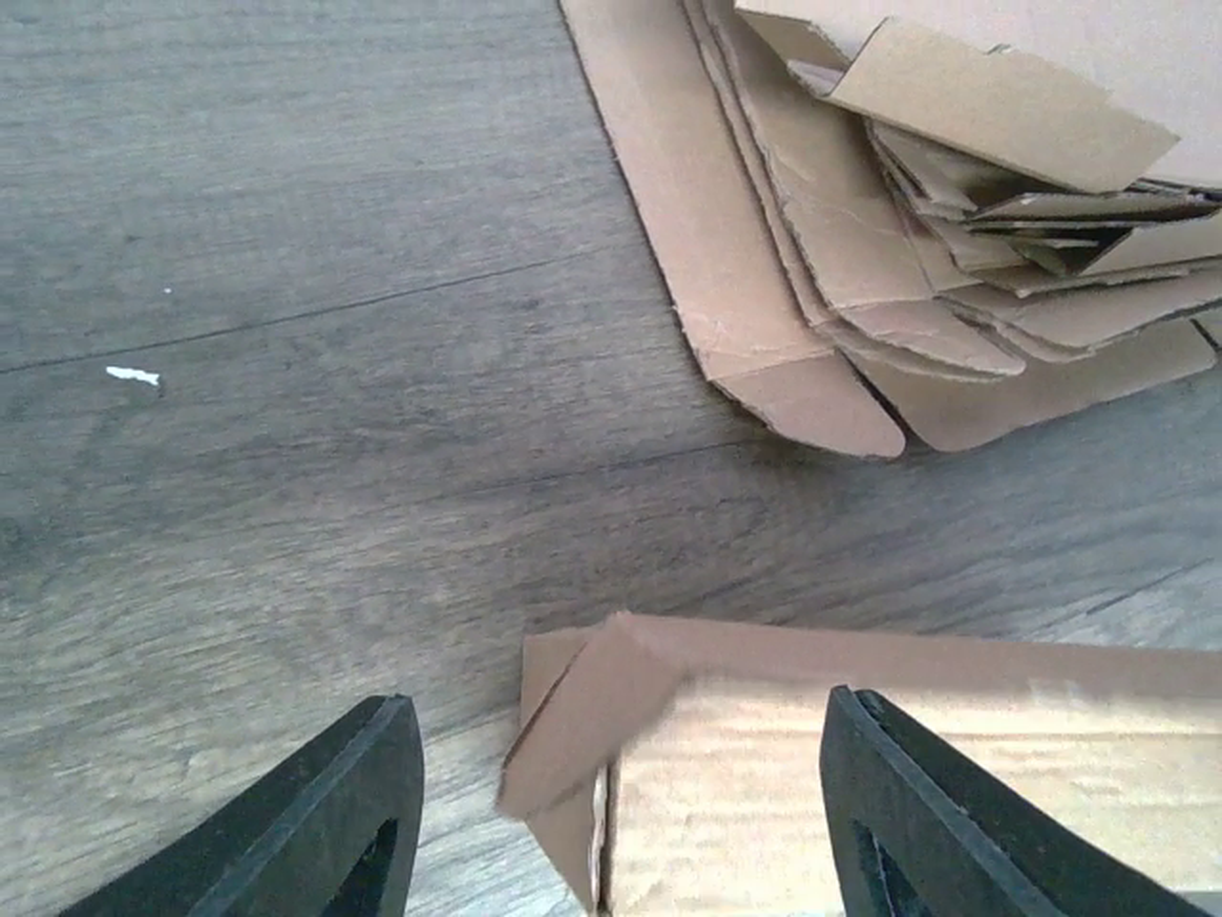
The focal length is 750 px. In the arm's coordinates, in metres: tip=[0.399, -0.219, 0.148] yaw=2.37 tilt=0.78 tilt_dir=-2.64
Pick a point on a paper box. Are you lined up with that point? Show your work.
Paper box: pixel (663, 759)
Where the gripper would land if lowered straight down: (496, 715)
Error right in the image ≈ 0.019 m
Error up in the image ≈ -0.007 m
Image right, in the arm's axes = (cos(yaw), sin(yaw)) = (cos(2.37), sin(2.37)) = (-0.717, 0.697)
Image up, in the arm's axes = (-sin(yaw), cos(yaw)) = (-0.697, -0.717)
Move = error right * image right + error up * image up = 0.019 * (-0.717, 0.697) + (-0.007) * (-0.697, -0.717) = (-0.009, 0.018) m
Goal = tip + move = (0.399, -0.219) + (-0.009, 0.018) = (0.390, -0.201) m
Distance to move = sqrt((-0.009)^2 + 0.018^2) = 0.02012 m
Lined up (within 0.02 m)? 0.02012 >= 0.02, so no
